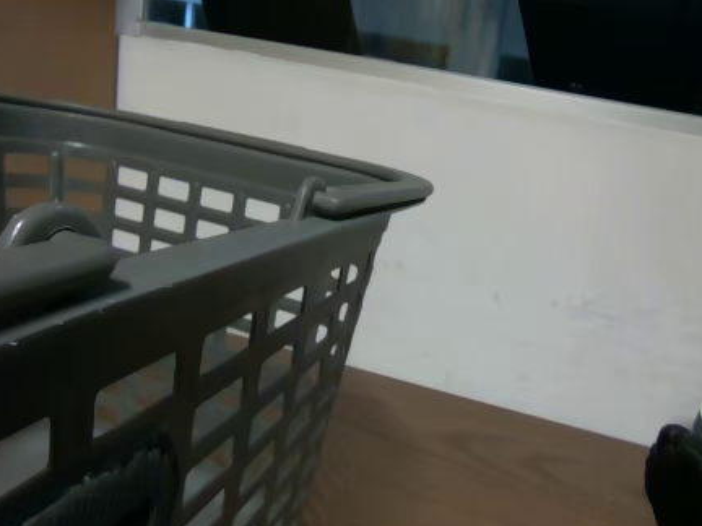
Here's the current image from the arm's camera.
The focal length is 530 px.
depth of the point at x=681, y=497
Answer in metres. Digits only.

0.078

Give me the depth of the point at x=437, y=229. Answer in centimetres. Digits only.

61.3

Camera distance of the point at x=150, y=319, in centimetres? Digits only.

9.7

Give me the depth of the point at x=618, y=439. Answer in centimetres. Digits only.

58.9

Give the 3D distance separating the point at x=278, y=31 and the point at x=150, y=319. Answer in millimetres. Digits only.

644

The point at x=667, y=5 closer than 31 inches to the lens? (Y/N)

Y

